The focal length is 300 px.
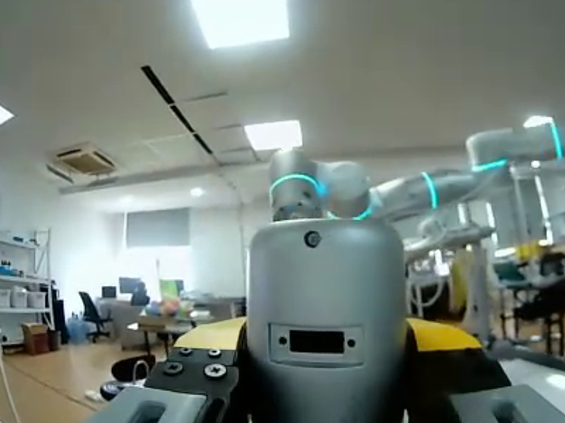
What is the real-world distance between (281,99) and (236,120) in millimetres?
585

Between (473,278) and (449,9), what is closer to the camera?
(449,9)

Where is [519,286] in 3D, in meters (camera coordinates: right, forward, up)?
(1.725, 1.670, -0.610)

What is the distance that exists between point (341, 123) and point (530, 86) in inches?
88.58

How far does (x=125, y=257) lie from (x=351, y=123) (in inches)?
176.04

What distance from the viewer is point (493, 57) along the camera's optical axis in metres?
1.89

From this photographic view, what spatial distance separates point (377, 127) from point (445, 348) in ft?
11.53

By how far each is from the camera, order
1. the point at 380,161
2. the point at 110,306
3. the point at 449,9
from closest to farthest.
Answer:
the point at 449,9
the point at 380,161
the point at 110,306

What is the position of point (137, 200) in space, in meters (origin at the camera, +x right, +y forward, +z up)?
(-2.538, 4.791, 0.148)

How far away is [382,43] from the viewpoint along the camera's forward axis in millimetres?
1924

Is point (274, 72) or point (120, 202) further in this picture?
point (120, 202)

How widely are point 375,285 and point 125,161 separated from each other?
426.3 cm

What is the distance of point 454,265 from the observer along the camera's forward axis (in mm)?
3900

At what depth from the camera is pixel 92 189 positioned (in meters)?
4.13

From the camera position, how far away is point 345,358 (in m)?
0.07

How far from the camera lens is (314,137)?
3496 millimetres

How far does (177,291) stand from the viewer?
2184 millimetres

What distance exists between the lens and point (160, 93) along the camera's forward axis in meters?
2.37

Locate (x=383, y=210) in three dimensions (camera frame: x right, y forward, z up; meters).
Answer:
(0.228, 0.653, 0.000)

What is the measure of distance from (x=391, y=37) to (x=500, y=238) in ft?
13.39

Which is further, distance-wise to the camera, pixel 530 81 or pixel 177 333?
pixel 530 81

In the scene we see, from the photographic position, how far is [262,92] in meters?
2.55

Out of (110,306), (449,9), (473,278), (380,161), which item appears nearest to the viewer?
(449,9)
